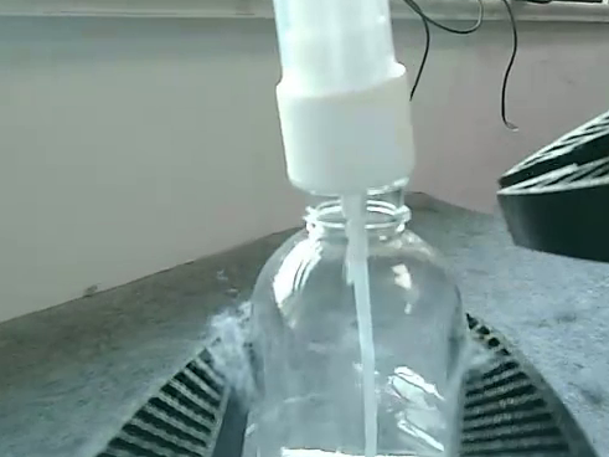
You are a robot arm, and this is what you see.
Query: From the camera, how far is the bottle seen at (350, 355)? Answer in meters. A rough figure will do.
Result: About 0.10 metres from the camera.
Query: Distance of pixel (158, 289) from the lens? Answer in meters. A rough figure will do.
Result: The camera is 0.51 metres from pixel (158, 289).
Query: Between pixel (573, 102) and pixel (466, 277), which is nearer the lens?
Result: pixel (466, 277)
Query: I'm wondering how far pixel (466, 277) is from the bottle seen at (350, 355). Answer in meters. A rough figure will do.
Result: Roughly 0.47 metres in a straight line.
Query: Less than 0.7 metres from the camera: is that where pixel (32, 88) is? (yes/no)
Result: Yes
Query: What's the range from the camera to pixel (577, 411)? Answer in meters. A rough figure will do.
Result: It's 0.35 metres away.
